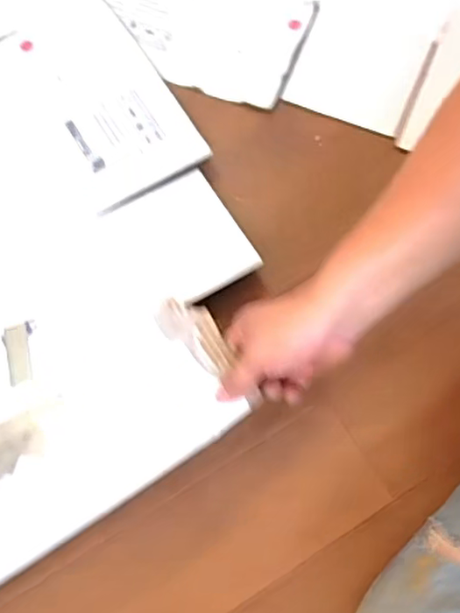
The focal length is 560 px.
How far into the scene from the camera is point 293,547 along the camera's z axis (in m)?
0.512

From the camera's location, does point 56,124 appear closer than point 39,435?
No

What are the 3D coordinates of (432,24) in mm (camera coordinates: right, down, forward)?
(248, -323, 725)

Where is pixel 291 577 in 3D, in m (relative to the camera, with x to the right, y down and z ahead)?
(0.057, 0.260, 0.499)

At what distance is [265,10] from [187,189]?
25.1 centimetres

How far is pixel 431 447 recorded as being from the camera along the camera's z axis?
1.710 ft

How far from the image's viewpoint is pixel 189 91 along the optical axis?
72.6cm

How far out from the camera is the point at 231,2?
0.764 m

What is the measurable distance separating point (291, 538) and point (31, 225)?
0.425 metres

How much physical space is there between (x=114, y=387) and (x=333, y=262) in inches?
9.68

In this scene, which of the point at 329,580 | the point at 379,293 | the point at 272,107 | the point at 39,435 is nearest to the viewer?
the point at 379,293

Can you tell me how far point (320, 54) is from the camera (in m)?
0.745

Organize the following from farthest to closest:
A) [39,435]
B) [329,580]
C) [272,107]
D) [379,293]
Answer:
[272,107]
[39,435]
[329,580]
[379,293]

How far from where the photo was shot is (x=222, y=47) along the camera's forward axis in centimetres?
74.5

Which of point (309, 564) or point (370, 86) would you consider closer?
point (309, 564)

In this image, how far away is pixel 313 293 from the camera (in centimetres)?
44.2

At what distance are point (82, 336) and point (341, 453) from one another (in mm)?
275

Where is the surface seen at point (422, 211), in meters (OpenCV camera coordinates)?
(0.137, -0.064, 0.399)

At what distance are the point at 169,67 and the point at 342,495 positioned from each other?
20.85 inches

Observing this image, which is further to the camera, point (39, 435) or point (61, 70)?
point (61, 70)

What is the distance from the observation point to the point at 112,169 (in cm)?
68.4

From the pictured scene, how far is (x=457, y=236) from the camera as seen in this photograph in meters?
0.406

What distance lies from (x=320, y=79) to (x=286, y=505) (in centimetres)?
51.1
